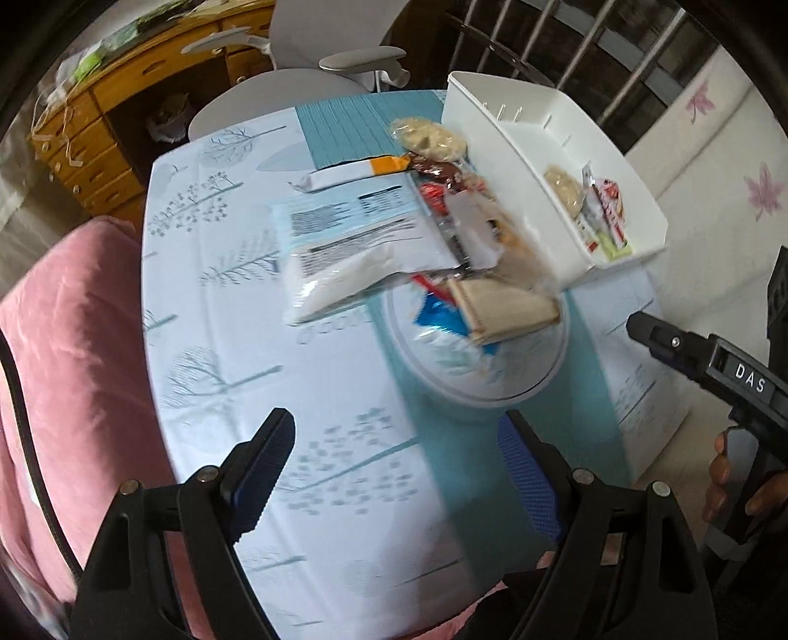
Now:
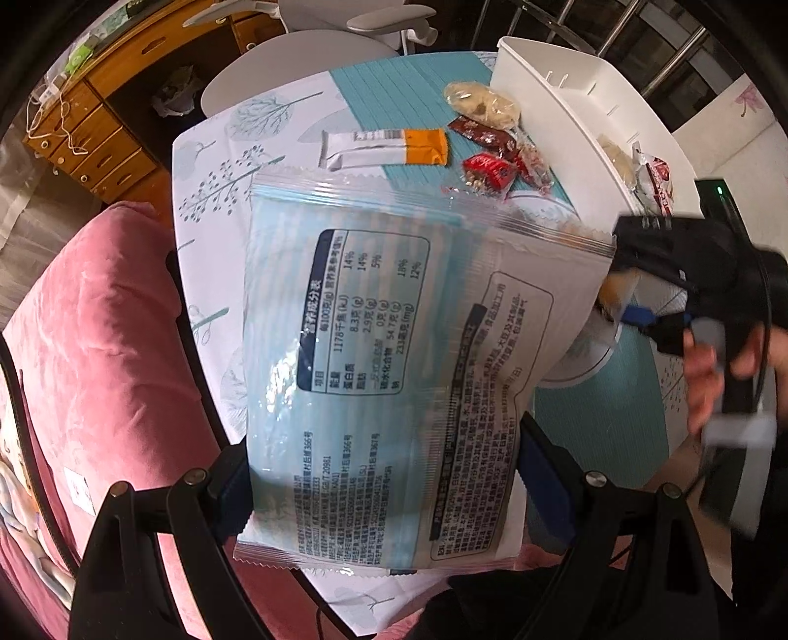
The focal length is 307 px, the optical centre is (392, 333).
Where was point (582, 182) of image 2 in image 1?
[520, 206]
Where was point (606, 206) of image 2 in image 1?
[541, 226]
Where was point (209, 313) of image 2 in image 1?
[160, 319]
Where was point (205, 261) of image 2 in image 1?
[163, 272]
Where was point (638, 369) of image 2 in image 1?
[586, 392]
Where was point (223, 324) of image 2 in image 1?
[171, 330]
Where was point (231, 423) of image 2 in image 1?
[168, 422]
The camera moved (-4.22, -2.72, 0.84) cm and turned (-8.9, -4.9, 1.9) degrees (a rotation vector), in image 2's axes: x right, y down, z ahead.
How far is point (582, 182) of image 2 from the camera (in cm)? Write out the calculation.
In image 1: (520, 206)
Lens distortion: too large to triangulate
Depth by eye ≈ 24.6 cm
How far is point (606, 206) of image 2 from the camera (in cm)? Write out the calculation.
In image 1: (541, 226)
Lens distortion: too large to triangulate
Depth by eye ≈ 22.7 cm
